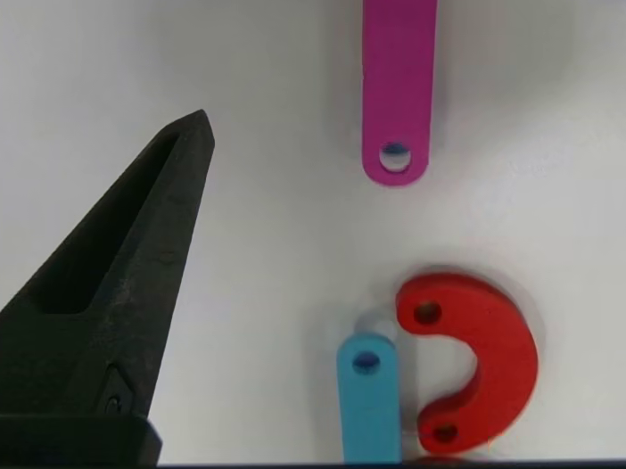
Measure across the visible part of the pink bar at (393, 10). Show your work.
Physical size ≈ 2.0 cm
Edge pixels: (363, 9), (436, 12)
Size in the image = √((436 − 363)² + (12 − 9)²) = 73 px
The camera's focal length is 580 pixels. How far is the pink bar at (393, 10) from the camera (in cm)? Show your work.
Depth = focal length × physical size / size in the image = 580 × 2.0 / 73 = 15.9 cm
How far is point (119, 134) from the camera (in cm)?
17.7
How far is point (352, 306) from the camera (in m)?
0.197
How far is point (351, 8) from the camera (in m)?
0.170
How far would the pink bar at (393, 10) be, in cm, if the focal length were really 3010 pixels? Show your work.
Depth = focal length × physical size / size in the image = 3010 × 2.0 / 73 = 82.5 cm
